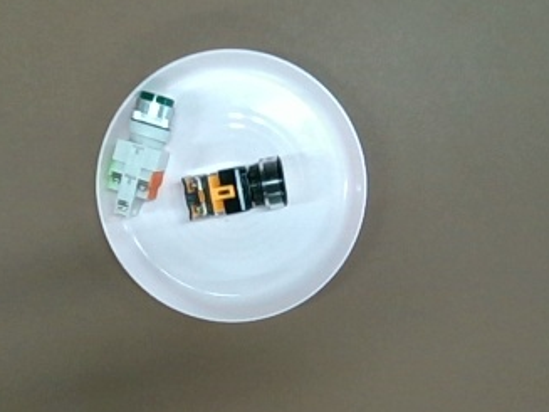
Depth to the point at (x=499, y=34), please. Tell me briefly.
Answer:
In camera coordinates, the point at (x=499, y=34) has a depth of 45.2cm.
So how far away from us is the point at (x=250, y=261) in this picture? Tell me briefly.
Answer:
The z-distance from the camera to the point at (x=250, y=261) is 46.4cm.
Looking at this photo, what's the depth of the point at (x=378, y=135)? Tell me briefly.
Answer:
In this image, the depth of the point at (x=378, y=135) is roughly 45.8cm.
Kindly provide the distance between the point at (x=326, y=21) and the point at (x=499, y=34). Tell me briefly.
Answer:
The point at (x=326, y=21) and the point at (x=499, y=34) sit about 11.5cm from each other.
